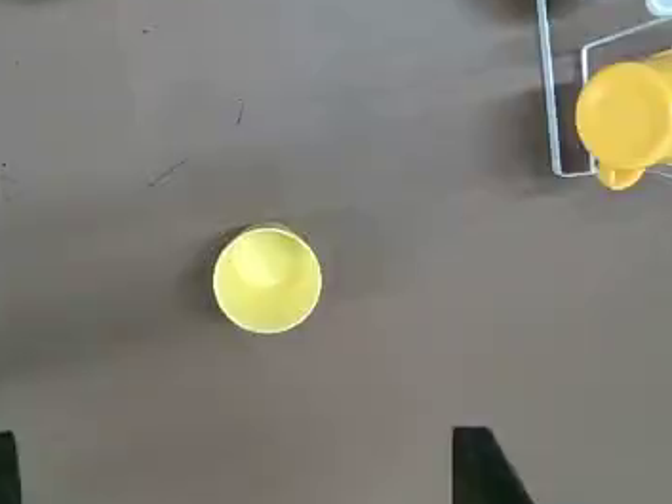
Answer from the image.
With the gripper opened to 10cm, will the yellow IKEA cup at 267,280 fit between the fingers? Yes or no? Answer: yes
Estimate how far from the lens the yellow IKEA cup at 267,280 is. Measure in cm. Round it. Number only. Answer: 57
